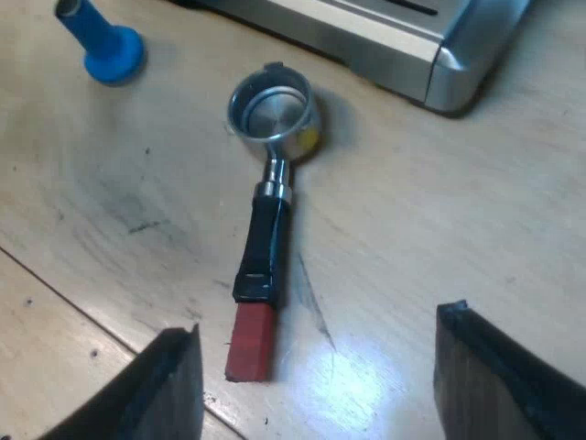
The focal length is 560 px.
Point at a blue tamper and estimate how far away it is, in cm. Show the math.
Location: (108, 41)
Endpoints: (55, 16), (138, 70)
Span in the image = √((138 − 55)² + (70 − 16)²) = 99 px
Real span ≈ 7.1 cm
Depth = focal length × real span / span in the image = 560 × 7.1 / 99 = 40.2 cm
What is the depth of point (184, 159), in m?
0.417
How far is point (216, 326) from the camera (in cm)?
36.9
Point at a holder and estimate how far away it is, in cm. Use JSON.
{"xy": [273, 112], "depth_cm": 39.3}
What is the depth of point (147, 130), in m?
0.433
